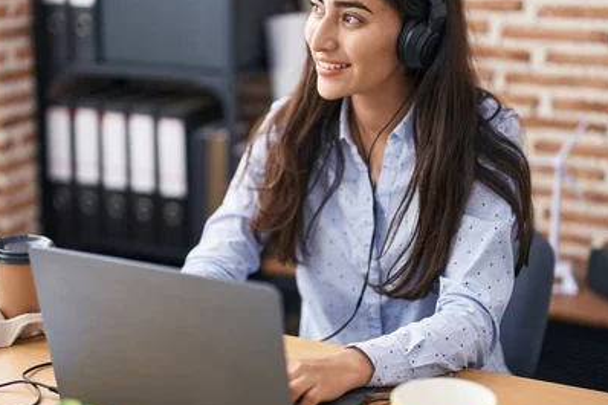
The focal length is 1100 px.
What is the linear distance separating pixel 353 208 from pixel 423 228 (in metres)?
0.18

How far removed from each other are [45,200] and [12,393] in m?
2.03

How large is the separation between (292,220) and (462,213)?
1.03 feet

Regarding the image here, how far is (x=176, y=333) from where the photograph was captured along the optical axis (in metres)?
1.24

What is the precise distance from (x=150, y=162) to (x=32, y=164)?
1.39ft

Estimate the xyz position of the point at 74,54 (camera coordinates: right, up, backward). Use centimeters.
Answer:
(-70, 45, -329)

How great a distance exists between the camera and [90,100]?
3.30 m

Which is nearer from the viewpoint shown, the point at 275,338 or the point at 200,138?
the point at 275,338

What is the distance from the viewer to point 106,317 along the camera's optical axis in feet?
4.17

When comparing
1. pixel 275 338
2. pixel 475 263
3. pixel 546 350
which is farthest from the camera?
pixel 546 350

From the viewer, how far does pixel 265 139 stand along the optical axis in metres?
1.97

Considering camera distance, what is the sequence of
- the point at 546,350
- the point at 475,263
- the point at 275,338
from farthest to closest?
the point at 546,350 → the point at 475,263 → the point at 275,338

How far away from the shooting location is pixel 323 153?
1.93 metres

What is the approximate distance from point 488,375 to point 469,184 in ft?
1.08

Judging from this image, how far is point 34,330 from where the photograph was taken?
1.62 metres

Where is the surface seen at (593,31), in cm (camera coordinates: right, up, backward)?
(80, 47, -308)

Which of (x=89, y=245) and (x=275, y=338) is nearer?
(x=275, y=338)

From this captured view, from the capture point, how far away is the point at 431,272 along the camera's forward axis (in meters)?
1.73

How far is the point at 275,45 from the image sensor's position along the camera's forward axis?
3.20m

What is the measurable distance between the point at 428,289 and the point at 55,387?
0.62 metres

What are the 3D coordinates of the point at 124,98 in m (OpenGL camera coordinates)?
(-0.55, 0.32, -3.31)

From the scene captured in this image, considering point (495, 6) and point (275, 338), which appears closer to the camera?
point (275, 338)

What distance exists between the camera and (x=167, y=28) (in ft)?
10.3
